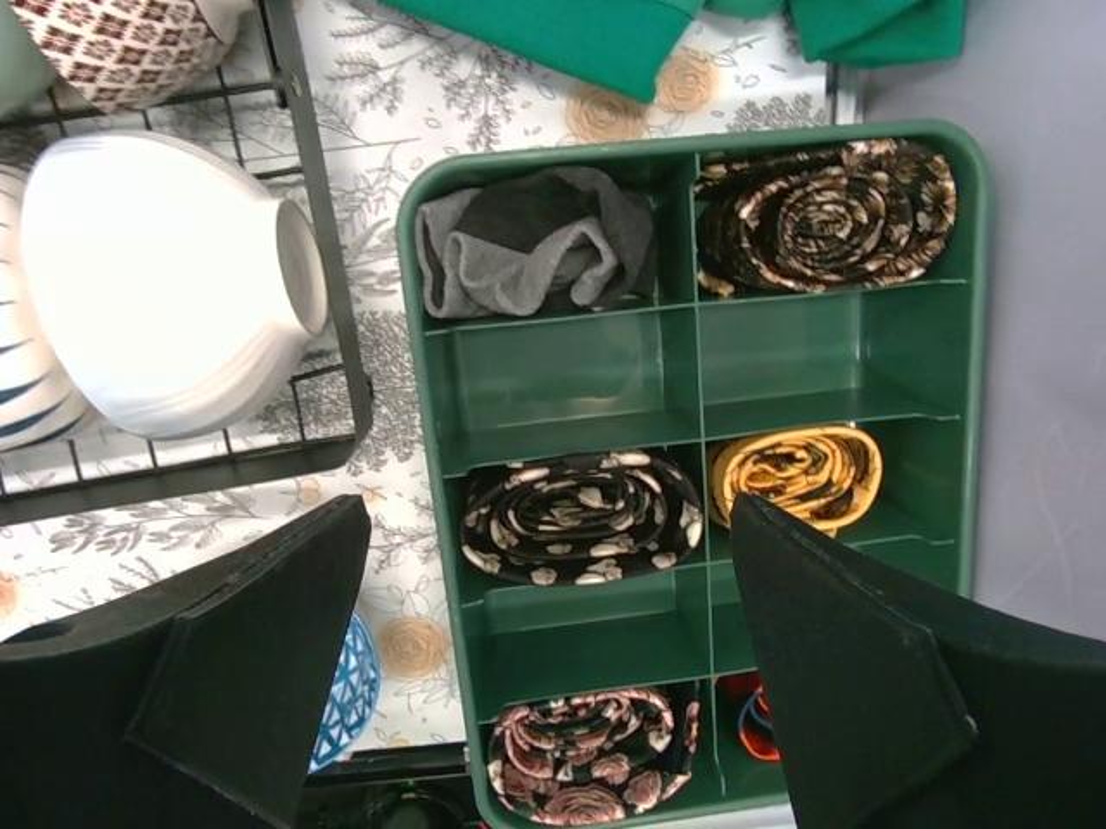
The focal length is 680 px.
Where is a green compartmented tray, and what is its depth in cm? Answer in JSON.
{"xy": [681, 370], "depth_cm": 31.9}
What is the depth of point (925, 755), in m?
0.069
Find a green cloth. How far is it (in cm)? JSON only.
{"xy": [854, 33], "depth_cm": 29.0}
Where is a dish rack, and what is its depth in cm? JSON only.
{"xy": [329, 380], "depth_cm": 34.5}
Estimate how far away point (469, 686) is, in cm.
29.7
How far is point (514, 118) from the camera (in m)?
0.326
